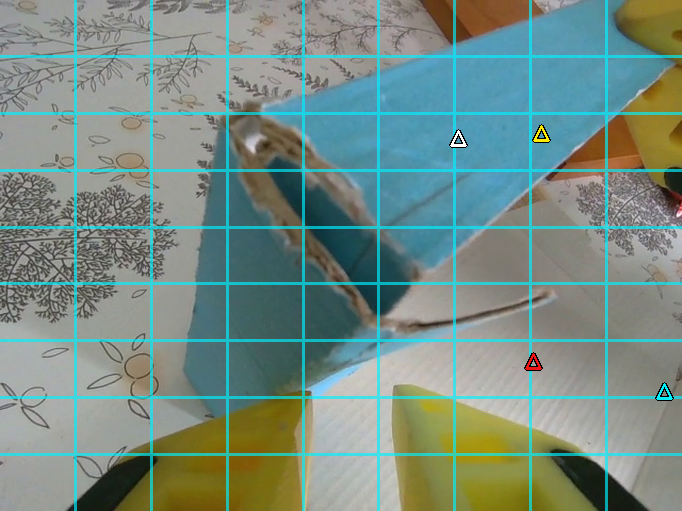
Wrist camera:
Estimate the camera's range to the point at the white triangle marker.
5.7 cm
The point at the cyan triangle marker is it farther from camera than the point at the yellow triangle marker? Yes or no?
yes
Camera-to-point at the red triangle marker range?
20.1 cm
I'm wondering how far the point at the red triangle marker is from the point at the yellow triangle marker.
16.8 cm
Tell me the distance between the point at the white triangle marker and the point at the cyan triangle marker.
23.8 cm
